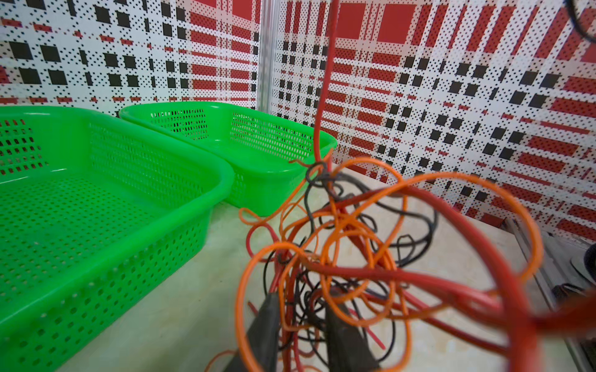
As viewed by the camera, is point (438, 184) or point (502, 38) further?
point (438, 184)

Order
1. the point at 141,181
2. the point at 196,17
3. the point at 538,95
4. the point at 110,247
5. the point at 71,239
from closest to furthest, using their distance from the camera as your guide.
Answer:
1. the point at 110,247
2. the point at 71,239
3. the point at 141,181
4. the point at 538,95
5. the point at 196,17

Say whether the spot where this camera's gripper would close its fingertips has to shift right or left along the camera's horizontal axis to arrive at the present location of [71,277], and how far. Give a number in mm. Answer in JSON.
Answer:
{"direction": "left", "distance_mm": 124}

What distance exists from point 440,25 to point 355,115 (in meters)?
0.249

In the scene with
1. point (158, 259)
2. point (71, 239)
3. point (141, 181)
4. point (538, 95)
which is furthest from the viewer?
point (538, 95)

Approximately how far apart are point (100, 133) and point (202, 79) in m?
0.299

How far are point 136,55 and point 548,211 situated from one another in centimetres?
92.4

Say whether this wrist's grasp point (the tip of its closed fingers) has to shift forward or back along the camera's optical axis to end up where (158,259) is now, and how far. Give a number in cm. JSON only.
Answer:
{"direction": "forward", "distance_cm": 9.5}

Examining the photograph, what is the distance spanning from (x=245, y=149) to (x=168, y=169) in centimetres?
26.6

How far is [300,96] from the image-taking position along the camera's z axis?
2.210 ft

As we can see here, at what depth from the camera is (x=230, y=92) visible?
0.639 meters

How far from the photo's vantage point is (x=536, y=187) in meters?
0.448

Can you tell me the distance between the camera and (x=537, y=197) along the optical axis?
452mm

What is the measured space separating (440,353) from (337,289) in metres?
0.204

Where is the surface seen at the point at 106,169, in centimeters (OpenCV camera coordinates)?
(-32.1, -2.1, 34.2)

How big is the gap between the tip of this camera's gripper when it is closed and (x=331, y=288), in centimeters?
1.6

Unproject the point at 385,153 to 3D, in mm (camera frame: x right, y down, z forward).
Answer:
(232, -79, 588)

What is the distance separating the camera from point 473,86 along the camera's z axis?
1.478ft

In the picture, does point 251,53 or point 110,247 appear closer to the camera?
point 110,247

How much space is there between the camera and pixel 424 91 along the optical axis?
0.497 metres

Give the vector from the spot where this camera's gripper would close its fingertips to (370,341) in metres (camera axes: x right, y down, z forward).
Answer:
(0.067, 0.094, 0.112)

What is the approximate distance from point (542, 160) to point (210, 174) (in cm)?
63.3

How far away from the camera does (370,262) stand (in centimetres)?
9.5

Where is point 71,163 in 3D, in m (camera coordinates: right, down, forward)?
(-0.383, -0.031, 0.347)

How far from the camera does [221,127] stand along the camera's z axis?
22.34 inches

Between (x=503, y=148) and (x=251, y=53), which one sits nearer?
(x=503, y=148)

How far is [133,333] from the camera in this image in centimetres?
17.8
